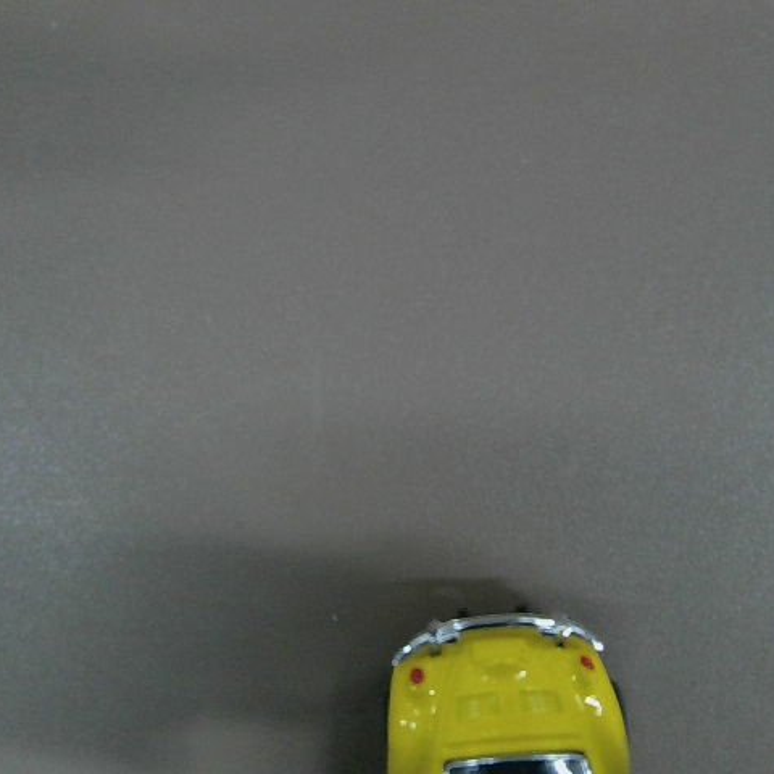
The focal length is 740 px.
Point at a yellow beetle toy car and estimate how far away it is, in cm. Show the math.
Pixel: (494, 694)
Opposite edges: (391, 693), (616, 693)
Size in the image = 616 - 391 = 225 px
Actual size: about 4.3 cm
Depth = focal length * actual size / size in the image = 740 * 4.3 / 225 = 14.1 cm
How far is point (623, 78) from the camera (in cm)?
15.6
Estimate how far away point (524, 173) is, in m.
0.157
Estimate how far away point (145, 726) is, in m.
0.163
